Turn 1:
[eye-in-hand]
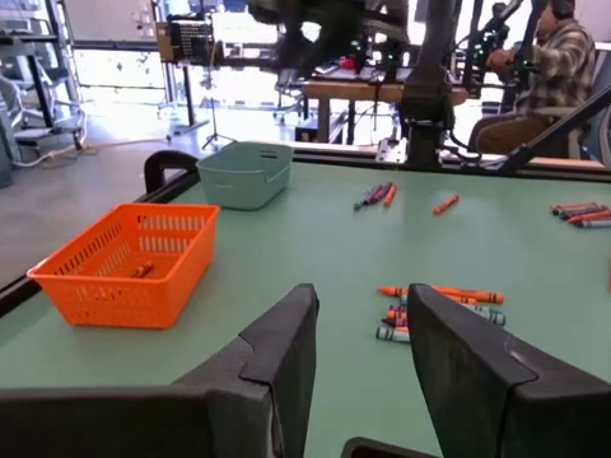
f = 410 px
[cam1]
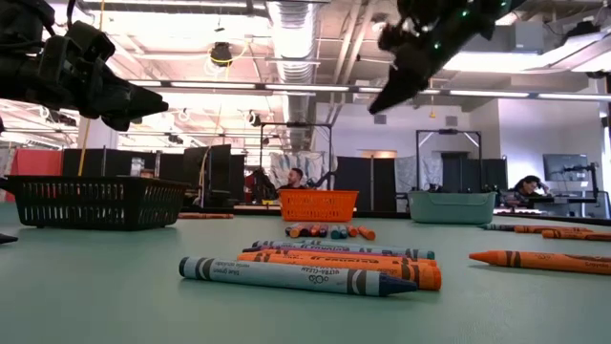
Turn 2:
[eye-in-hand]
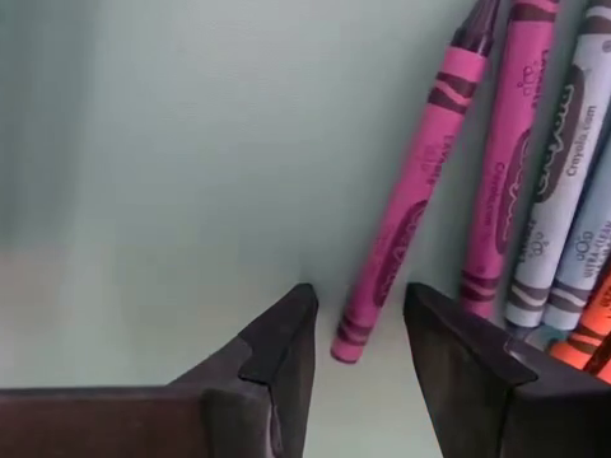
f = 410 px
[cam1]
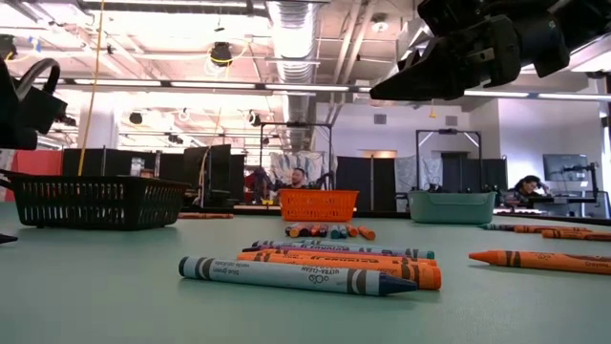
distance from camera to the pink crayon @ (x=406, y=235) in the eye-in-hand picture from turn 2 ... 9 cm
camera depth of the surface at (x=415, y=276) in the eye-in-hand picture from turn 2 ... 10 cm
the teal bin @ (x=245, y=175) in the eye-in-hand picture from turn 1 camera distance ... 57 cm
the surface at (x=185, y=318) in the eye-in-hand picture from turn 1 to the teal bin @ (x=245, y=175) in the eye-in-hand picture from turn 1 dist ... 25 cm
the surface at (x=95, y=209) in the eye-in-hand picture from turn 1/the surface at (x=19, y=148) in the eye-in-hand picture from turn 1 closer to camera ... the surface at (x=95, y=209) in the eye-in-hand picture from turn 1
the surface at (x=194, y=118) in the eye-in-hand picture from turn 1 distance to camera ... 397 cm
